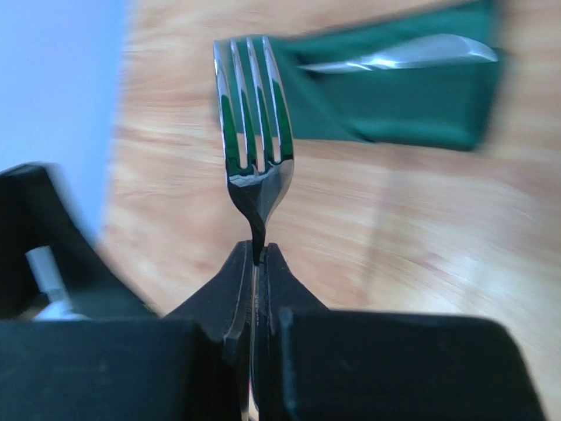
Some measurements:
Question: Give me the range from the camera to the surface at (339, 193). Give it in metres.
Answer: 0.306 m

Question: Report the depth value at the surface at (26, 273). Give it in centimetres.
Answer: 20.4 cm

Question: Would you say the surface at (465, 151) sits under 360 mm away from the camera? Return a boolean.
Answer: true

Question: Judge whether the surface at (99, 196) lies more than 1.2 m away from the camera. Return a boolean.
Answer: false

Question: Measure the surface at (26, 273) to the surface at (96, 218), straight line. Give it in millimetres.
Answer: 546 mm

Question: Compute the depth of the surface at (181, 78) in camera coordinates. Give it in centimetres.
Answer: 49.6 cm

